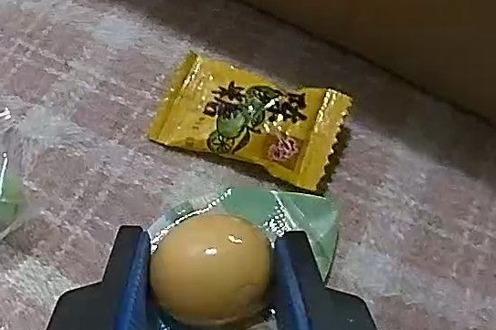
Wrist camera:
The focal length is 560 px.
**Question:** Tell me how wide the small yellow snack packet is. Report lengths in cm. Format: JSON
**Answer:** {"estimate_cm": 2.3}

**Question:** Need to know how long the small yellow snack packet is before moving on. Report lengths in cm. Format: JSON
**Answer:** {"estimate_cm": 4.8}

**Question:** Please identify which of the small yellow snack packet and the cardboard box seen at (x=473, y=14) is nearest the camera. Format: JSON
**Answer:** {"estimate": "cardboard box"}

